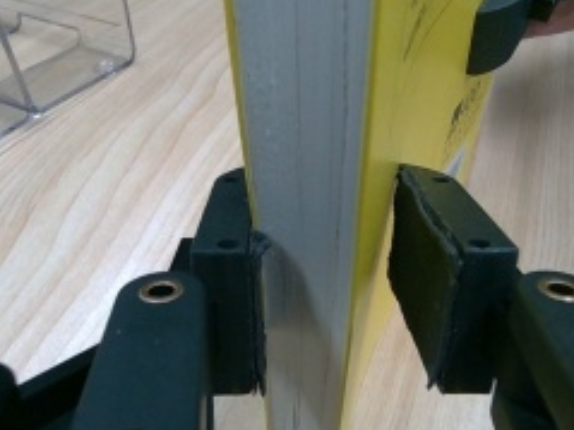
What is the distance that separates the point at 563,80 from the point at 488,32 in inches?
8.28

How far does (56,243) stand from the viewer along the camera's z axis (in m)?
0.215

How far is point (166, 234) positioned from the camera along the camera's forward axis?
21.8 cm

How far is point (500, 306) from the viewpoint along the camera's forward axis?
76mm

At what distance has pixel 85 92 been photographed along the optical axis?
0.989 feet

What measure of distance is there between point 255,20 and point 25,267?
0.178m

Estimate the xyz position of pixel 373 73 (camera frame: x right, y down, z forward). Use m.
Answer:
(0.010, -0.017, 0.063)

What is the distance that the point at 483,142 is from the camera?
0.261 m

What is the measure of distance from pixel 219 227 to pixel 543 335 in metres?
0.050

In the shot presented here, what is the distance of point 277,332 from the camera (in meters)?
0.093

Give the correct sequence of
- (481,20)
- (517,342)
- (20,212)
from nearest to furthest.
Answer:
(517,342) < (481,20) < (20,212)

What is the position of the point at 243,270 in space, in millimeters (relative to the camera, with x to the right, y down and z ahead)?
(-6, 8, 79)

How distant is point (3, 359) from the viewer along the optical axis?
0.578 ft

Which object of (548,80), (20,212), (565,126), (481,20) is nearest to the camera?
(481,20)

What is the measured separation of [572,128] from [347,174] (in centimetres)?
24.5

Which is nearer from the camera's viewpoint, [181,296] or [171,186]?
[181,296]

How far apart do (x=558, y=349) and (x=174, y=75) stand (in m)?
0.291

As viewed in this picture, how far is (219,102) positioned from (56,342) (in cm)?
16.0

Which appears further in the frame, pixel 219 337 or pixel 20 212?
pixel 20 212

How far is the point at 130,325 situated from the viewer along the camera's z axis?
2.62 inches

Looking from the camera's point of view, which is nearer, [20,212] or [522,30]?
[522,30]

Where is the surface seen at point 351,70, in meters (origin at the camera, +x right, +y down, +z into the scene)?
(0.008, -0.018, 0.064)

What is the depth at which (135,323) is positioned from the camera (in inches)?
2.64
